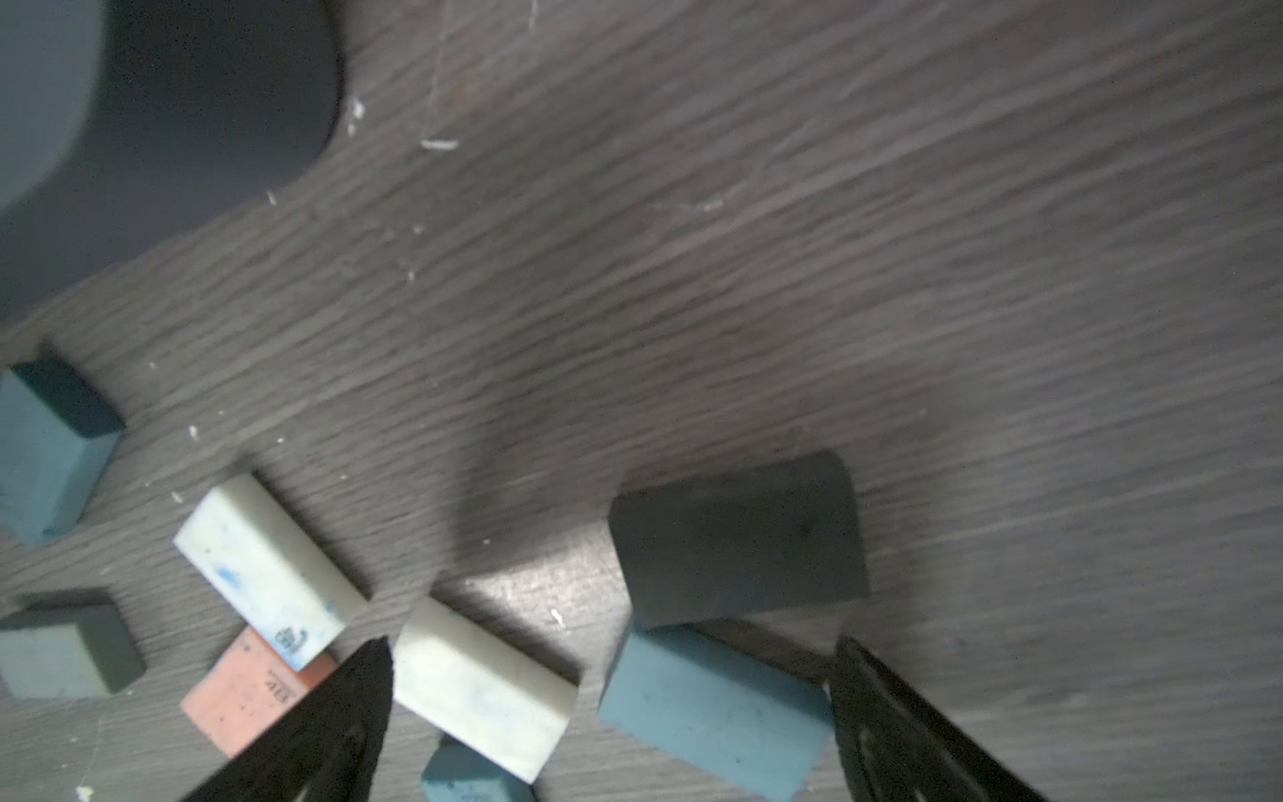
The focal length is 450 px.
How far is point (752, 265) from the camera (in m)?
0.079
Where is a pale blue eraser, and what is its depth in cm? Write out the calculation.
Pixel: (709, 709)
Opposite edges: (615, 660), (820, 755)
Apparent size = sqrt((820 - 615)**2 + (755 - 660)**2) = 226 px
Actual size ~ 4.5 cm
Depth = focal length * actual size / apparent size = 450 * 4.5 / 226 = 9.0 cm
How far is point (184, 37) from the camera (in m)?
0.060
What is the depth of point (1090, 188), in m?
0.067
